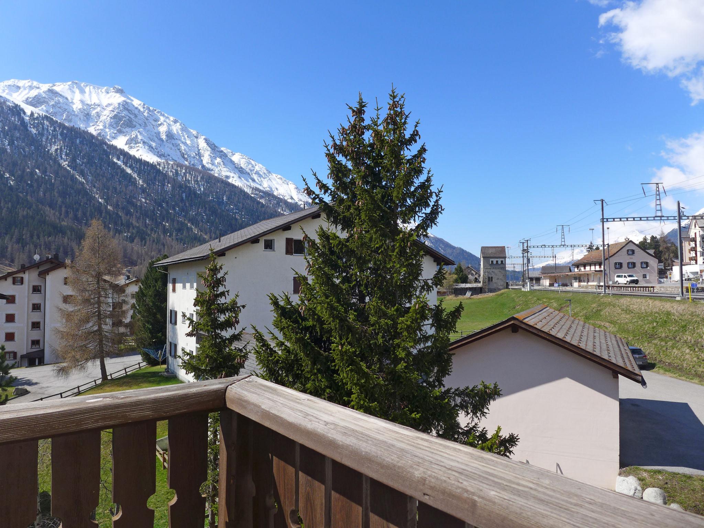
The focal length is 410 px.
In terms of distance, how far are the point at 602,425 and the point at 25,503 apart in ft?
43.3

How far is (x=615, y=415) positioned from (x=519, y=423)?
2.45 m

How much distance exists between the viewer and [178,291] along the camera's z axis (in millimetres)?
29688

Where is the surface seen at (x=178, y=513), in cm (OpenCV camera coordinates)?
(-66, 95, 157)

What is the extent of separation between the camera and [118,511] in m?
1.45

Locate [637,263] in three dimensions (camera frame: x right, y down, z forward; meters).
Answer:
(44.90, -0.08, 65.06)

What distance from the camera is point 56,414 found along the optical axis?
53.2 inches

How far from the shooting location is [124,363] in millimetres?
42969

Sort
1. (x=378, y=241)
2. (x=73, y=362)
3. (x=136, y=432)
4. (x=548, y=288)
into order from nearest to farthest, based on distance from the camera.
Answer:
(x=136, y=432), (x=378, y=241), (x=73, y=362), (x=548, y=288)

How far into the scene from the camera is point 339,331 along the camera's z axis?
9.09 meters

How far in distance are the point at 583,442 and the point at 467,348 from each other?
12.7ft

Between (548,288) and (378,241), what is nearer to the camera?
(378,241)

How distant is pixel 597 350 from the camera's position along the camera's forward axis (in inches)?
468

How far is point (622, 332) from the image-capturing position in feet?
99.2

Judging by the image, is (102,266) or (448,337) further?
(102,266)

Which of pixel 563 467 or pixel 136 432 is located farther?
pixel 563 467

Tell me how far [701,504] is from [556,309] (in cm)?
3396

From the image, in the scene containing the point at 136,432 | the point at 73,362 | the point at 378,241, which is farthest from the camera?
the point at 73,362

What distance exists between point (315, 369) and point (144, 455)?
8.21m

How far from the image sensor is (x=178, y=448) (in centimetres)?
159

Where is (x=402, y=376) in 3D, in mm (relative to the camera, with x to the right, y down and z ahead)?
(1066, 2382, 8742)

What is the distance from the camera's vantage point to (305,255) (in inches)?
435

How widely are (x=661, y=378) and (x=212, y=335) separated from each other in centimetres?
2467
